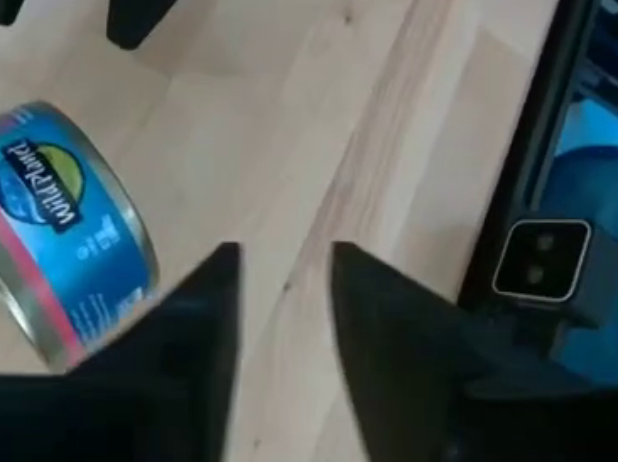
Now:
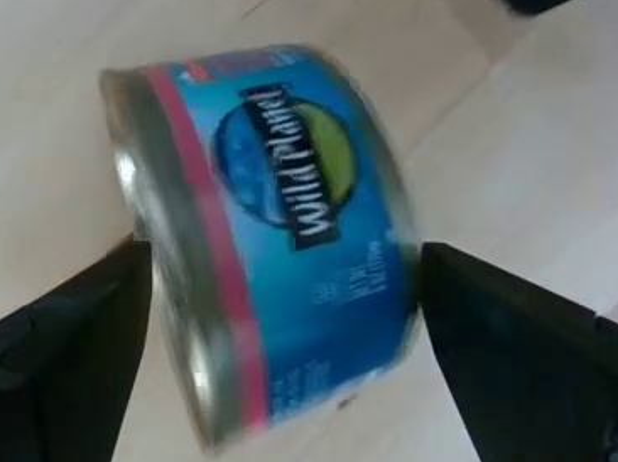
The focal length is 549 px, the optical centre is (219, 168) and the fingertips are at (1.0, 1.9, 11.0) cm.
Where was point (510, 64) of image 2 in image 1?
[182, 77]
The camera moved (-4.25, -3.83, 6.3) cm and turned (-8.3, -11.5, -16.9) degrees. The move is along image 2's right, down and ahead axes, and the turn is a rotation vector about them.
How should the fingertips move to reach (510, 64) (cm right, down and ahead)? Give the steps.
Same point in image 1: (182, 77)
Lens distortion: small
With the camera's turn undone = (182, 77) rotated by (8.3, 11.5, 16.9) degrees = (334, 1)
Shift in x = 334 − 510 = -176 px
Pixels from centre = 334 − 219 = 115 px
Depth = (focal length × move right − pixels from centre × move ahead) / shift = (549 × (-4.25) − 115 × 6.3) / (-176) = (-2333.25 − 724.5) / (-176) = -3057.75 / (-176) = 17.4 cm
Right of the camera = (x − centre x) × depth / focal length = (510 − 219) × 17.4 / 549 = 9.2 cm
Down from the camera = (y − centre y) × depth / focal length = (64 − 168) × 17.4 / 549 = -3.3 cm
Offset = (right, down, depth) − fingertips = (9.2, -3.3, 17.4) − (1.0, 1.9, 11.0) = (8.2, -5.2, 6.4) cm
Between the fingers? no
